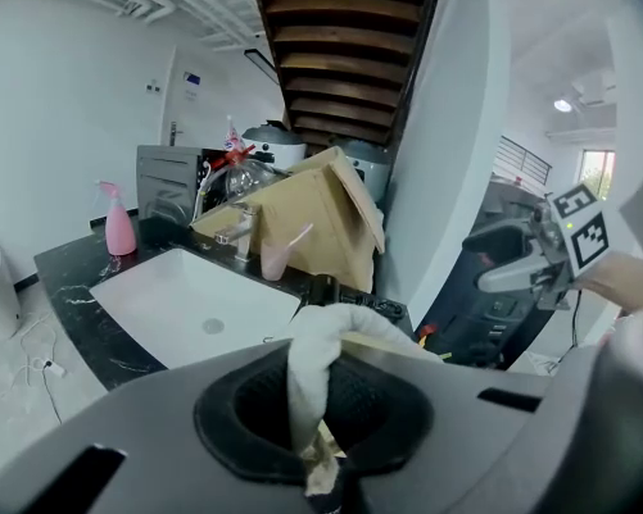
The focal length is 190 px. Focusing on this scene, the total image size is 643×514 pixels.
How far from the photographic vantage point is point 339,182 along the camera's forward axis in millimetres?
443

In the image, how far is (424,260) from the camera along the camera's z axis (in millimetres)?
761

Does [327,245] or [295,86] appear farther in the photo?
[295,86]

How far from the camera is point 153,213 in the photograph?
80.2 cm

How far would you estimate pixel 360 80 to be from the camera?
140.1 cm

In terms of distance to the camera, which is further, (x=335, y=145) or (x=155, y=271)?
(x=335, y=145)

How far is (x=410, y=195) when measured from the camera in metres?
1.236

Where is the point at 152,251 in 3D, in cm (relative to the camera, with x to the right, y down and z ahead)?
(-49.9, -0.9, 45.2)

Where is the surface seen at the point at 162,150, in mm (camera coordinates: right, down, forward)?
(-734, -492, 650)

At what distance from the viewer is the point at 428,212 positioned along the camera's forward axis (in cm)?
85.5

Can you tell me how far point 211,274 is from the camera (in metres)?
0.521

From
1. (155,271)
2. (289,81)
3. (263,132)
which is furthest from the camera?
(289,81)

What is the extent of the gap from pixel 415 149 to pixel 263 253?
1.513 m

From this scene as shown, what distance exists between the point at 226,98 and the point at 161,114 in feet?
4.074

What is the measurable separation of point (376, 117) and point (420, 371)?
2.347 metres

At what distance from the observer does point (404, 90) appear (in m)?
1.339

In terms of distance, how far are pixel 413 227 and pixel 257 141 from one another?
1.225 m
